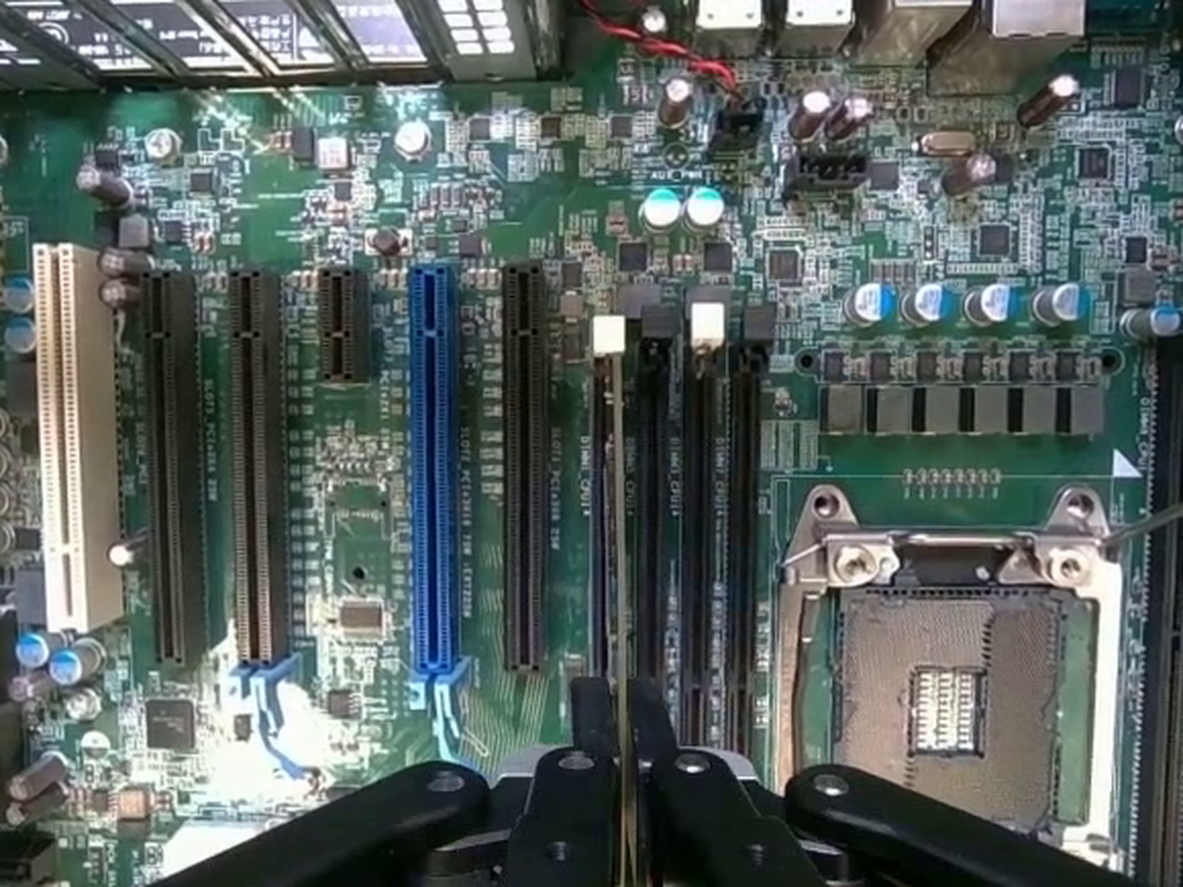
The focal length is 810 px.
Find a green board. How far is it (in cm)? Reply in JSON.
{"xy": [394, 470], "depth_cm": 18.7}
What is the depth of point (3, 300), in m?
0.186
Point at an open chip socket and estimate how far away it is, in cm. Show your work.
Position in the image: (943, 675)
Edges: (776, 661), (1119, 675)
Span in the image = √((1119 − 776)² + (675 − 661)²) = 343 px
Real span ≈ 7.7 cm
Depth = focal length × real span / span in the image = 810 × 7.7 / 343 = 18.2 cm
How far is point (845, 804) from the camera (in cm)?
9.8
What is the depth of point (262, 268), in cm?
17.8
